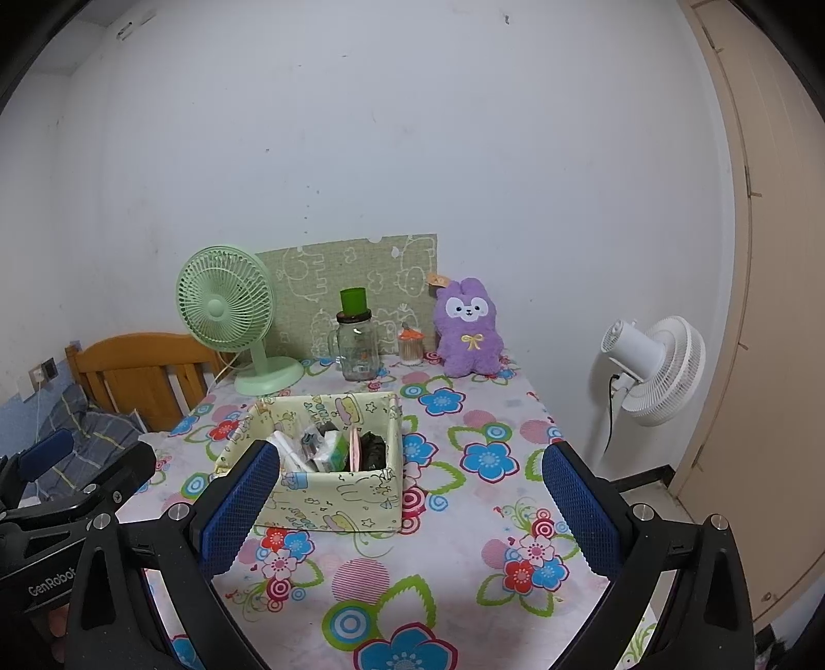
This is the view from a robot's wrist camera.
Query: If this photo were rotated 90 degrees counterclockwise, would the white floor fan be below or above the purple plush bunny?
Result: above
Query: If this photo were flipped left to right, would the white floor fan appear to the left or right of the purple plush bunny?
Result: left
